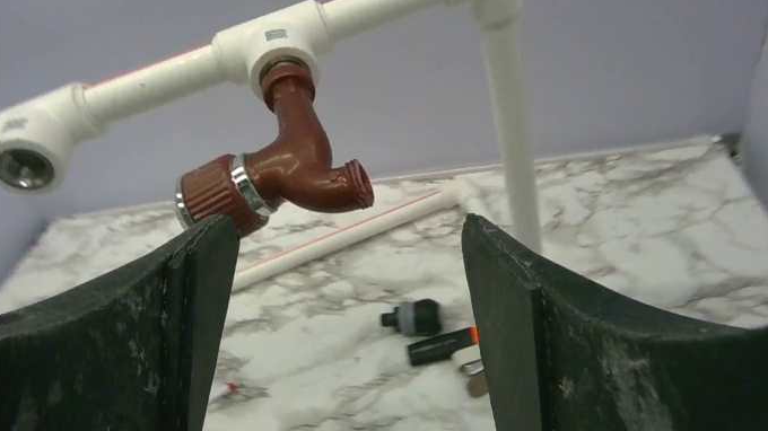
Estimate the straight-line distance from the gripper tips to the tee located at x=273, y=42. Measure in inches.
5 in
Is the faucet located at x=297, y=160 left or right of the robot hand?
Left
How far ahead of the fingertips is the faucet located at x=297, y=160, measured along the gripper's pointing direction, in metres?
0.05 m
